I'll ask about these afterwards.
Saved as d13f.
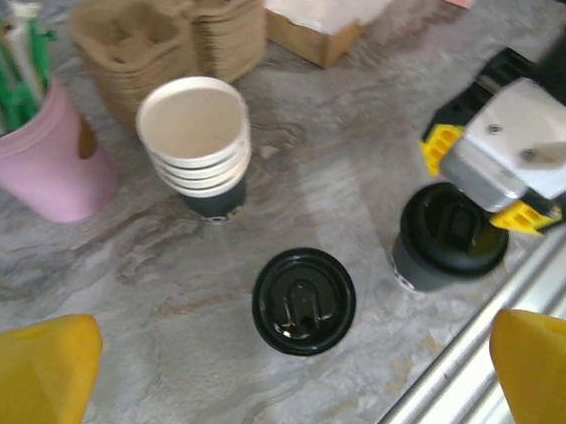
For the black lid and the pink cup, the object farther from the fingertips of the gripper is the pink cup.
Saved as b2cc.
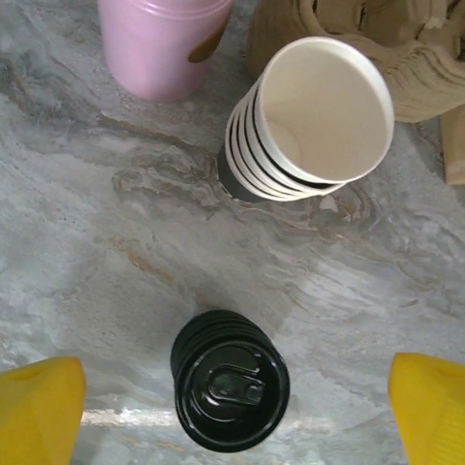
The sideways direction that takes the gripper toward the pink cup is left.
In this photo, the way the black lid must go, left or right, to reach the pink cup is left.
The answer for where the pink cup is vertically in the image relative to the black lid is up.
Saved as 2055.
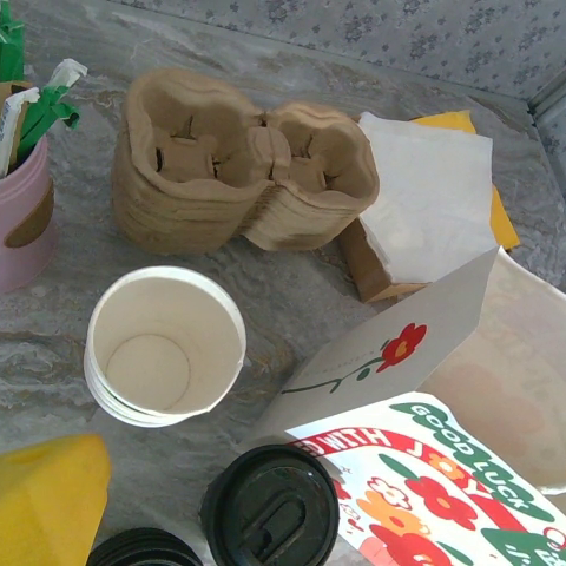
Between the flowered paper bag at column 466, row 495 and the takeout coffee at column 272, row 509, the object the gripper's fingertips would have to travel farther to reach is the takeout coffee.
